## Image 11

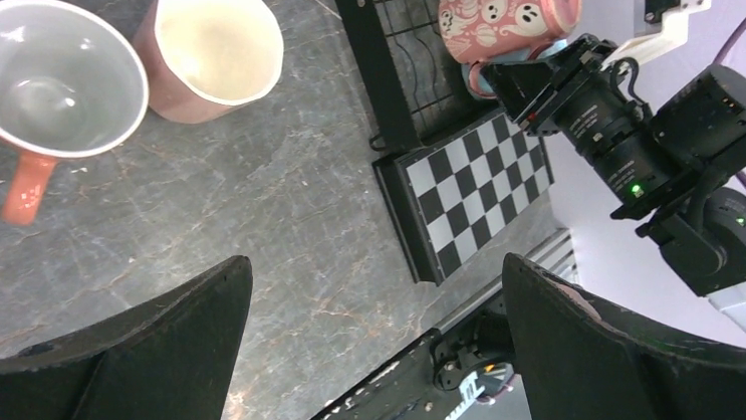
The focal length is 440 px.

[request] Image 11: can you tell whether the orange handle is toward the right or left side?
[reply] left
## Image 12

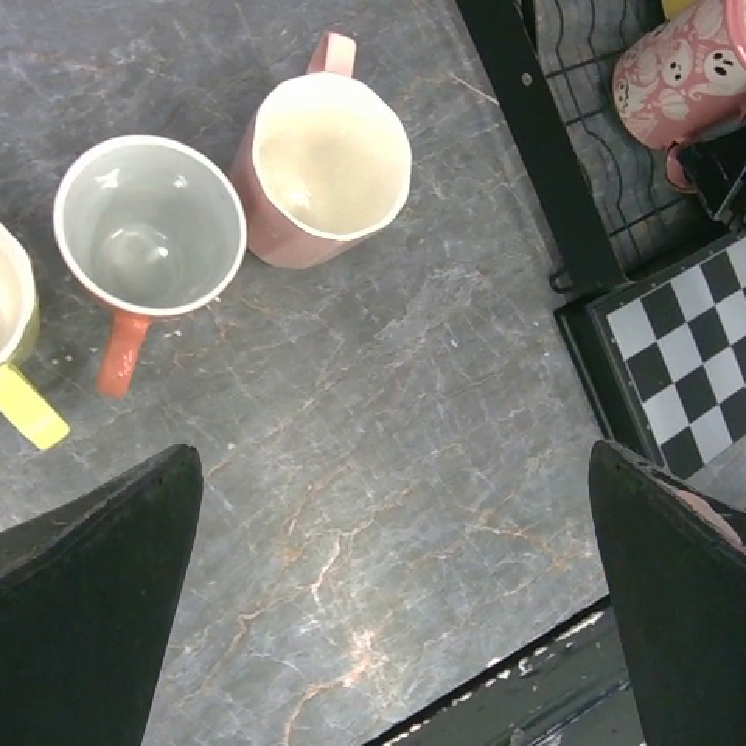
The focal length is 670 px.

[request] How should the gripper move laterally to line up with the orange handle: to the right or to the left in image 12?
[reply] left
